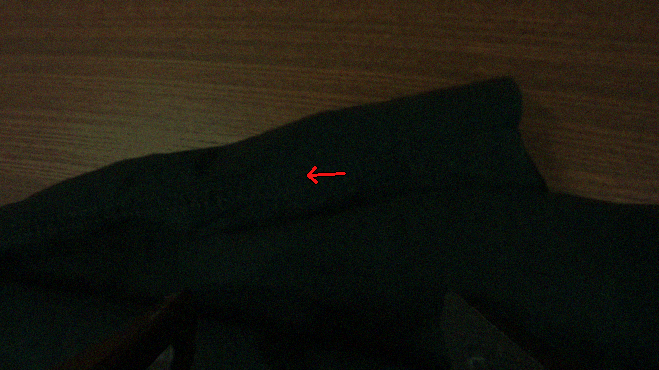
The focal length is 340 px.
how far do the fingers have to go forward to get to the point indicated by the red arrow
6.7 centimeters
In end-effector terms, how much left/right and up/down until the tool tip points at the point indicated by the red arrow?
0.8 centimeters to the left, 1.2 centimeters up
